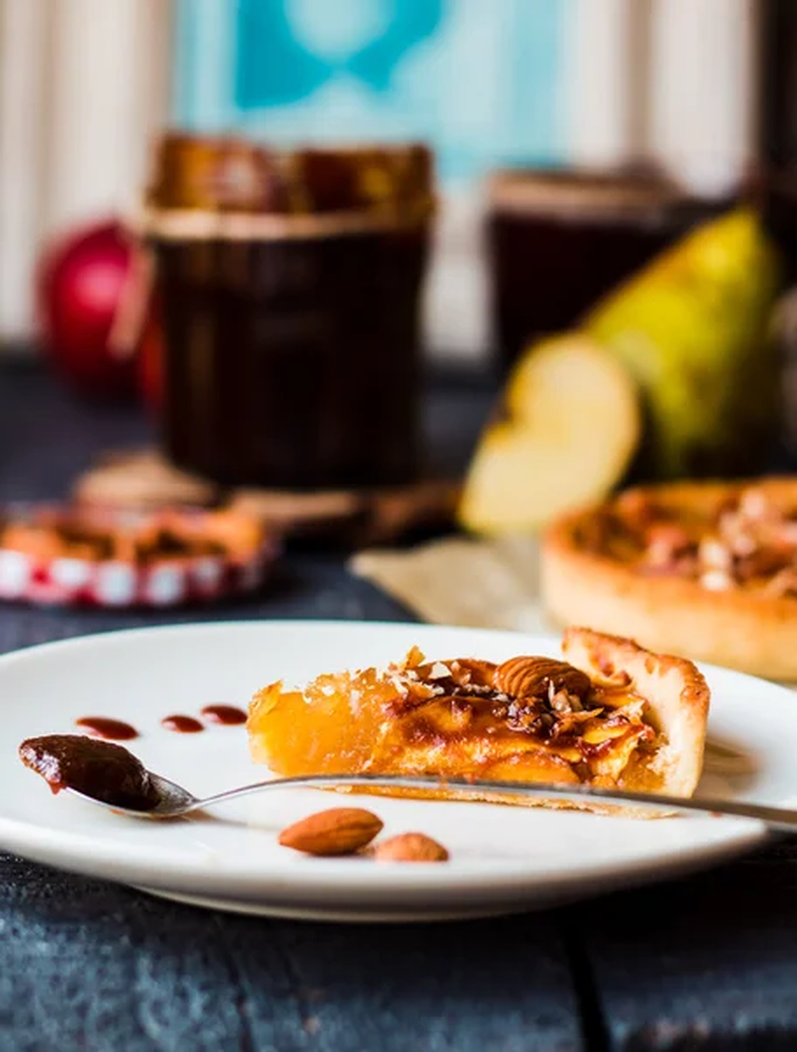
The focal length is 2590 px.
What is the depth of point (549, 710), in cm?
55.2
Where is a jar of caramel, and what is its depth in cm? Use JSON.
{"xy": [289, 311], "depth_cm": 79.6}
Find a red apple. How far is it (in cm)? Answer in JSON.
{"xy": [88, 307], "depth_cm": 103.0}
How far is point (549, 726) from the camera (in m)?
0.547
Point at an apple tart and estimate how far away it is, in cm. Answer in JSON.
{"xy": [500, 721], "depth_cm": 54.8}
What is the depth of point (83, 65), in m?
1.131
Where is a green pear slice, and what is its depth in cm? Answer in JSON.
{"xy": [552, 437], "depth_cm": 80.8}
